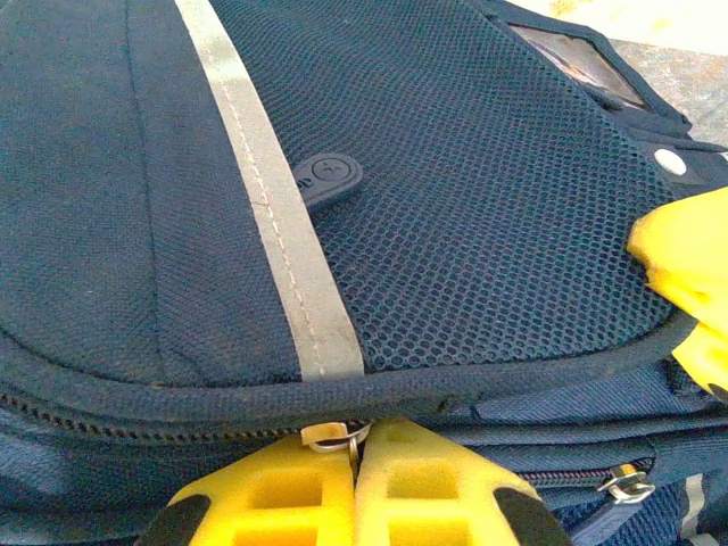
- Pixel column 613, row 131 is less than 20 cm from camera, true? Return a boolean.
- true
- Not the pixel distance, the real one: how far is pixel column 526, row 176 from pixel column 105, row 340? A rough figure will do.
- Estimated: 11 cm.
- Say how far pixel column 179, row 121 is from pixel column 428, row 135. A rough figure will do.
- Around 7 cm.
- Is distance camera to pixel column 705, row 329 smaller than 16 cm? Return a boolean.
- true
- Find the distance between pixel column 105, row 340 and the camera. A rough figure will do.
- It's roughly 8 cm from the lens.
